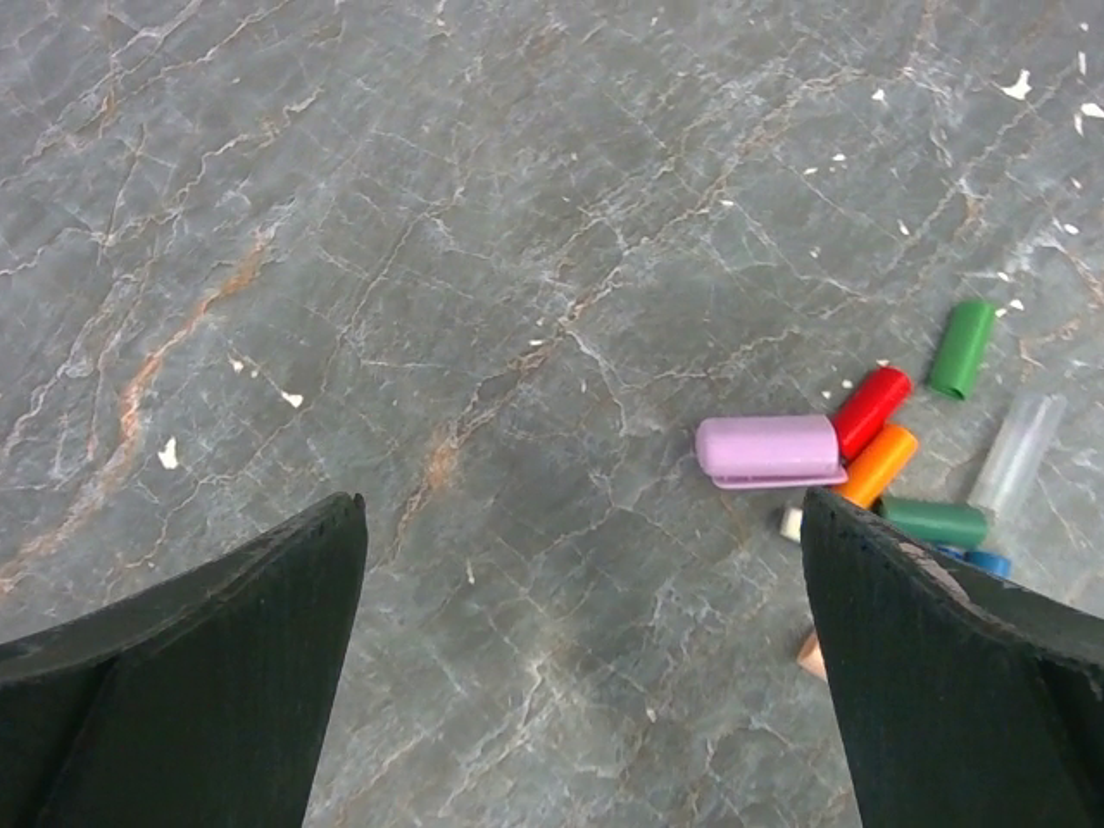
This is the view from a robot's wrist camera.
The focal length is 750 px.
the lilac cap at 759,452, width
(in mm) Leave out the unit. 21
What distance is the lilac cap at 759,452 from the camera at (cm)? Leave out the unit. 22.0
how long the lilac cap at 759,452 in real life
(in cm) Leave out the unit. 4.0
